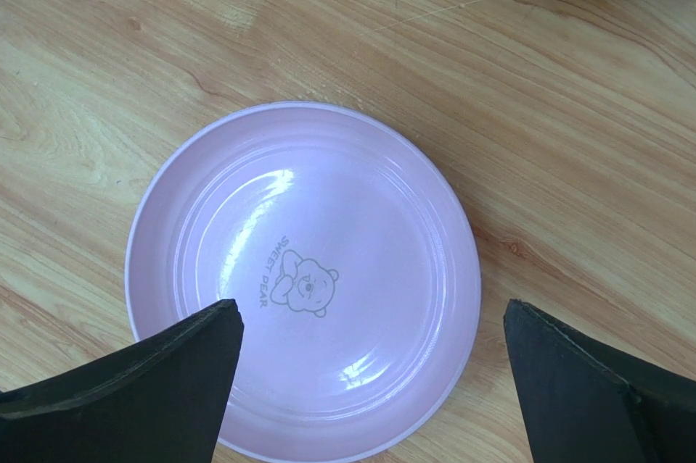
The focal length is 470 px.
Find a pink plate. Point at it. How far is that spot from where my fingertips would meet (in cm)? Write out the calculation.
Where the fingertips would meet: at (370, 313), depth ≈ 14.9 cm
Pink plate: at (300, 219), depth ≈ 27.0 cm
Ahead = object depth − fingertip depth = 27.0 − 14.9 = 12.1 cm
Right of the fingertips ≈ -4.1 cm
Down from the fingertips ≈ -4.0 cm
Distance = √(ahead² + right² + down²) = √(12.1² + (-4.1)² + (-4.0)²) = 13.4 cm
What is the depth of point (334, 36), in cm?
26.4
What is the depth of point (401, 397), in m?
0.264
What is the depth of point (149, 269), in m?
0.270
